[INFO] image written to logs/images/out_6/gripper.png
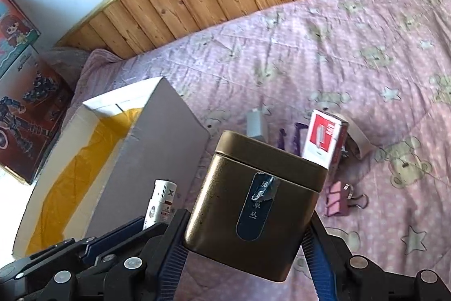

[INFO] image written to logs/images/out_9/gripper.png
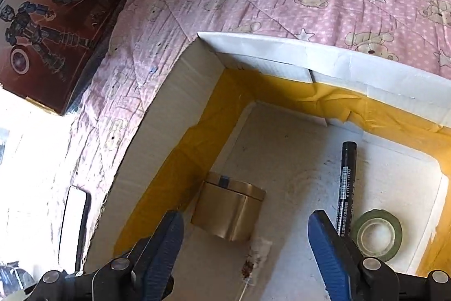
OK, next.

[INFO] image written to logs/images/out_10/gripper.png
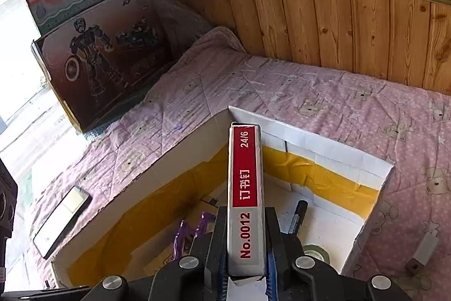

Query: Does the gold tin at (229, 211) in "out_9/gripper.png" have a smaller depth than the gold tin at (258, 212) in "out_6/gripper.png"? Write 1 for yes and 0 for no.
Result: 0
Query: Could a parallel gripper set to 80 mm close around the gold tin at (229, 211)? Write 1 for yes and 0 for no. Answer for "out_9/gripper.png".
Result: 1
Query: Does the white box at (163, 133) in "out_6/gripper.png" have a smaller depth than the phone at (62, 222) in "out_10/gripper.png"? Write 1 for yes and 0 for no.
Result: 1
